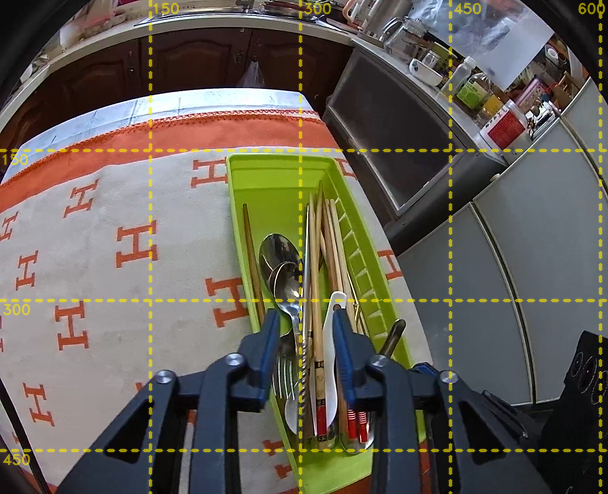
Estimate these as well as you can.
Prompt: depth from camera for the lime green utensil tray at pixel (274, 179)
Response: Around 24.5 cm.

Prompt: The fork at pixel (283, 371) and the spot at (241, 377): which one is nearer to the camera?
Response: It looks like the spot at (241, 377) is nearer.

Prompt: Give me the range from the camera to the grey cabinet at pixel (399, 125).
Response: Maybe 55.5 cm.

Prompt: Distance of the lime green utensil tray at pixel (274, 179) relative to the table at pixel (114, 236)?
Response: Around 18.3 cm, point to point.

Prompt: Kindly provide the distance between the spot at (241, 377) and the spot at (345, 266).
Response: ~15.7 cm

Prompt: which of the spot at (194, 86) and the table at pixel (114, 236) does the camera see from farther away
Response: The spot at (194, 86) sits farther back.

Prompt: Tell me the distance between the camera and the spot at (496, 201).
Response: About 37.8 cm from the camera.

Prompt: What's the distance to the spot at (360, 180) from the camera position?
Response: 77.6 cm.

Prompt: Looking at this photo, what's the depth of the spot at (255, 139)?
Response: Its depth is about 28.7 cm.

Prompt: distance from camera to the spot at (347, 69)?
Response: Somewhere near 65.0 cm.

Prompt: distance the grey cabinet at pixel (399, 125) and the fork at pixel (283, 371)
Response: Somewhere around 67.4 cm.

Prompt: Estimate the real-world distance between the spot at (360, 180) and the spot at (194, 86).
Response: 68.6 cm or so.

